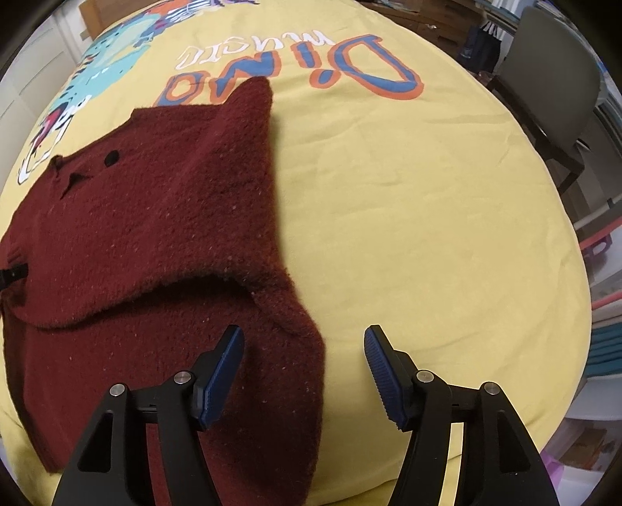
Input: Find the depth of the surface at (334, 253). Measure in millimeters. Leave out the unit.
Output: 162
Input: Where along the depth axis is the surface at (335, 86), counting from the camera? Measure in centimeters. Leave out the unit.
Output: 20.1
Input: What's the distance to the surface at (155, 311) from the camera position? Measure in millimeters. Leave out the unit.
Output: 142
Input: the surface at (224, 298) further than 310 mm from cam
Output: no
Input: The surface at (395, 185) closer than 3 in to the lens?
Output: no
